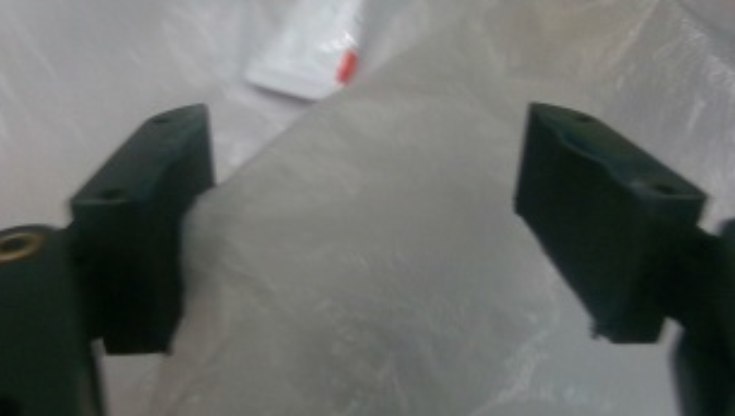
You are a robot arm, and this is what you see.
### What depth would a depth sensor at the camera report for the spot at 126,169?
7.9 centimetres

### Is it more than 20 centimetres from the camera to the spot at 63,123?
Nope

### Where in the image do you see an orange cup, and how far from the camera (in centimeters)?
Orange cup not visible

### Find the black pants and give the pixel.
Not in the image

